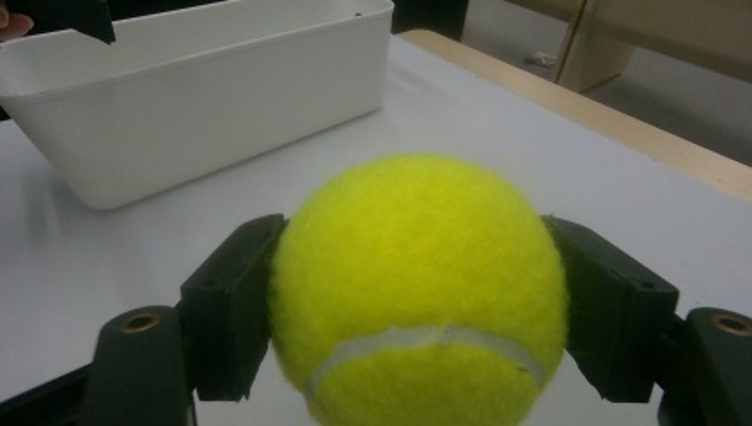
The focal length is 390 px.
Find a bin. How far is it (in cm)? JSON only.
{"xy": [203, 80], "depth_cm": 25.7}
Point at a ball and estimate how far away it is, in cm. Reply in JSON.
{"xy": [417, 286], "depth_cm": 6.6}
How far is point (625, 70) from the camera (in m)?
1.952
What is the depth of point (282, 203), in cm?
28.6
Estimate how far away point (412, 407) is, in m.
0.068
